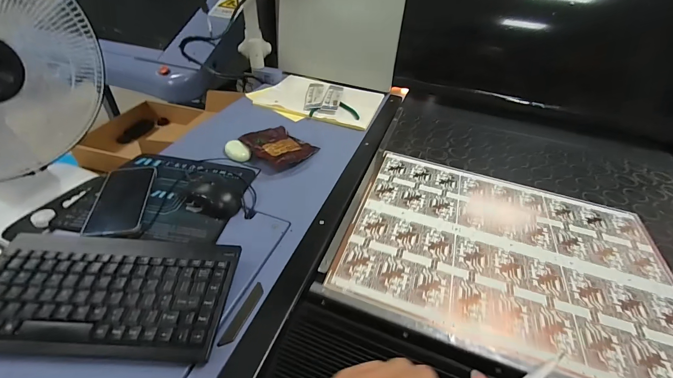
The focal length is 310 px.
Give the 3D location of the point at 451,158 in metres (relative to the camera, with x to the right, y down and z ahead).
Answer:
(0.261, -0.069, 0.699)

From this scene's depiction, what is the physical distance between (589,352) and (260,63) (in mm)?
980

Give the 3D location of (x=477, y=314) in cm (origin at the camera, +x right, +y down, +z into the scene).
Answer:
(18.4, 16.4, 40.2)

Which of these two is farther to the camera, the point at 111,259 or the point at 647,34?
the point at 647,34

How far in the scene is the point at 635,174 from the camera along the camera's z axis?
0.70 m

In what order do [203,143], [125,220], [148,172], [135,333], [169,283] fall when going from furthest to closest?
[203,143]
[148,172]
[125,220]
[169,283]
[135,333]

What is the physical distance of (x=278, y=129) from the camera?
766 mm

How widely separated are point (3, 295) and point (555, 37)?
5.297 ft

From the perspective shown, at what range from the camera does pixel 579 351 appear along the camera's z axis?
377 mm

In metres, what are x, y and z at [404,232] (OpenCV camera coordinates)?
(0.112, 0.072, 0.508)

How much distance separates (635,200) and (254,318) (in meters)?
0.78

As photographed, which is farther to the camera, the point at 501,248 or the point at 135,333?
the point at 501,248

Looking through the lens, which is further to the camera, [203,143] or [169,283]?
[203,143]

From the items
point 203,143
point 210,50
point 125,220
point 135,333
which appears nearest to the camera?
point 135,333

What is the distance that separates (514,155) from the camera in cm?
72.0

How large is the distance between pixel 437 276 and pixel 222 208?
350mm

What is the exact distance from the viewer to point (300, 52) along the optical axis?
1009 mm

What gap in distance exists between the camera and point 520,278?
1.489 ft

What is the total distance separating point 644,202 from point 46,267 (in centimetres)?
101.9

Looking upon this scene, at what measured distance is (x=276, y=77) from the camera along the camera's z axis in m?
0.97

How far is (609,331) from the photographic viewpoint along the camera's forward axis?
0.40 metres

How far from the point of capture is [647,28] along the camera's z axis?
3.020 feet

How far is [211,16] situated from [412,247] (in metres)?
1.75
